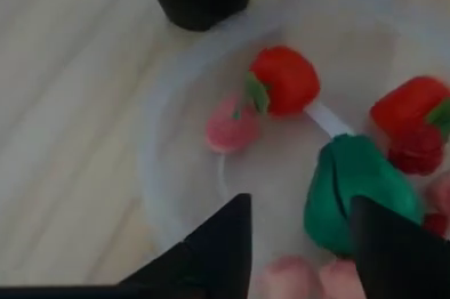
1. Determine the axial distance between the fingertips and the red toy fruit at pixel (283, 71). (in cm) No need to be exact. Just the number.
10
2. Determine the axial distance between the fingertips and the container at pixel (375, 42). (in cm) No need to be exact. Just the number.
17
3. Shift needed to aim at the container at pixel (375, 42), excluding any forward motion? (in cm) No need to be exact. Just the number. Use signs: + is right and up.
6, 4
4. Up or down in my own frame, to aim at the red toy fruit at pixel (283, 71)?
up
